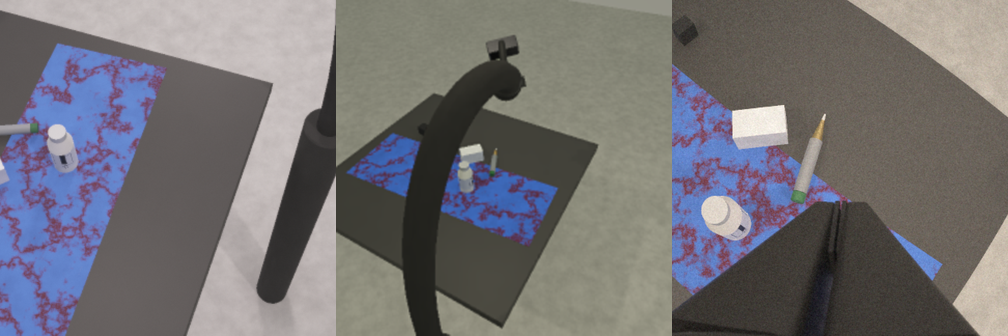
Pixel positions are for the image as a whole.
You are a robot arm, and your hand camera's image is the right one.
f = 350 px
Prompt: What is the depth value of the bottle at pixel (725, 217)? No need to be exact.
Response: Approx. 14 inches

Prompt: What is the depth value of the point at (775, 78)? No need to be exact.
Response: Approx. 20 inches

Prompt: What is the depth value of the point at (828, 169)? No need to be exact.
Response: Approx. 19 inches

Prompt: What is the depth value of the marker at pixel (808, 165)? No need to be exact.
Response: Approx. 18 inches

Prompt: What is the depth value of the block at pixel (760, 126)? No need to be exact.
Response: Approx. 17 inches

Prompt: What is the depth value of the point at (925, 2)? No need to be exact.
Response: Approx. 66 inches

